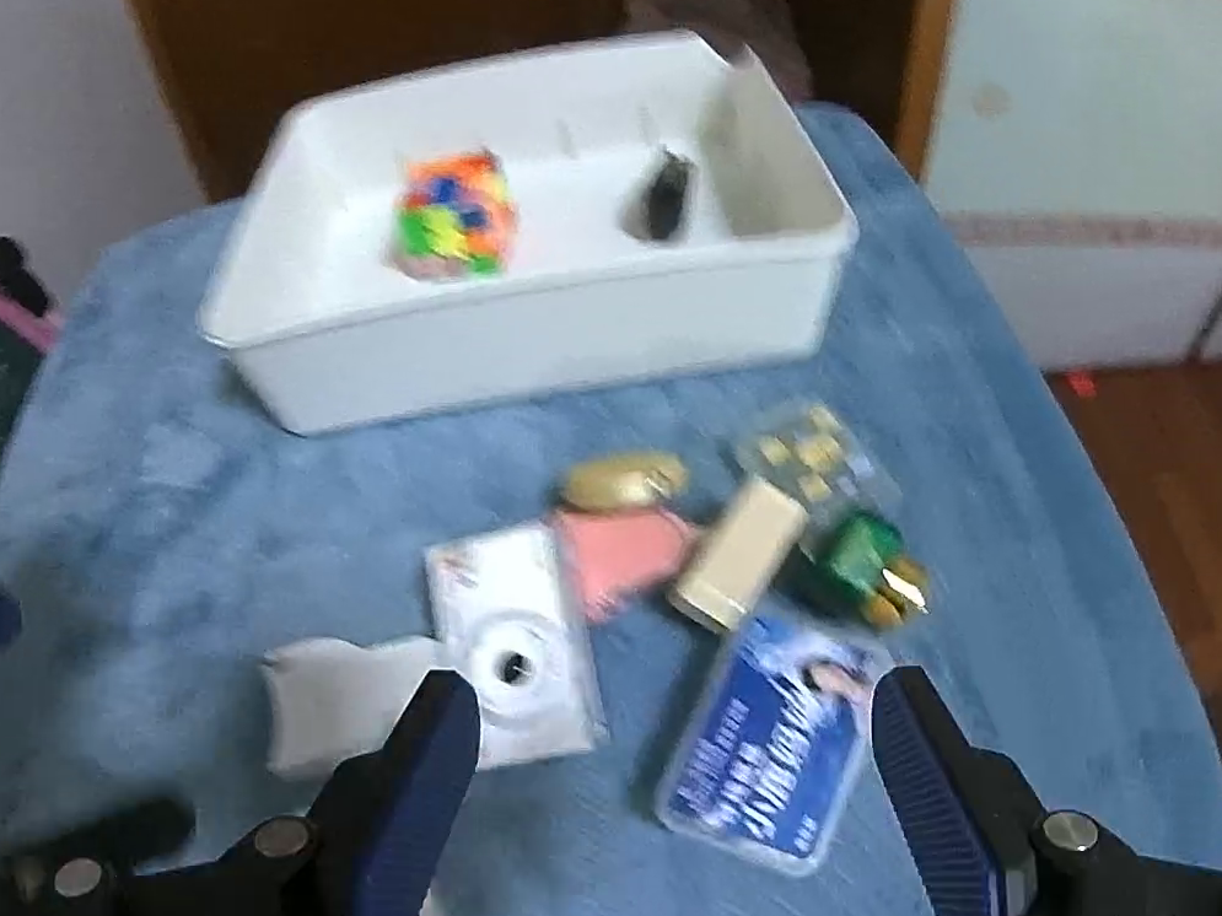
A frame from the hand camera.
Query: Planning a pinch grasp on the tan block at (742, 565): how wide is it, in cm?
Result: 3.0 cm
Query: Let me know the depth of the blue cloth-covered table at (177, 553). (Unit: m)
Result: 0.321 m
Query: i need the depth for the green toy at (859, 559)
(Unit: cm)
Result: 27.6 cm
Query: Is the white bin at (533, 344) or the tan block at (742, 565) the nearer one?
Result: The tan block
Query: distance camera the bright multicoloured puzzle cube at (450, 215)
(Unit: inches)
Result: 15.1 in
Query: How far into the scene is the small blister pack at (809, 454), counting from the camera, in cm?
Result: 31.3 cm
